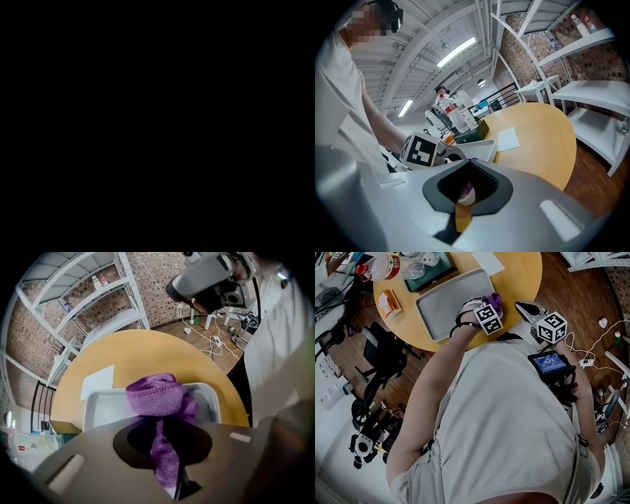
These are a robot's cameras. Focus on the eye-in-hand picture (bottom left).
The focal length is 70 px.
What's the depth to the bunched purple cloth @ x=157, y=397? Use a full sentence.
The z-distance from the camera to the bunched purple cloth @ x=157, y=397 is 0.08 metres.
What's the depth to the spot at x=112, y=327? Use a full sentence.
The z-distance from the camera to the spot at x=112, y=327 is 0.66 metres.
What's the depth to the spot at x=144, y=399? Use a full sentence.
The z-distance from the camera to the spot at x=144, y=399 is 0.08 metres.
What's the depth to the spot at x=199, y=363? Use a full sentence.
The z-distance from the camera to the spot at x=199, y=363 is 0.15 metres.
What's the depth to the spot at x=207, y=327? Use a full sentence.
The z-distance from the camera to the spot at x=207, y=327 is 1.18 metres.
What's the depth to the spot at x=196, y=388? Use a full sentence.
The z-distance from the camera to the spot at x=196, y=388 is 0.11 metres.
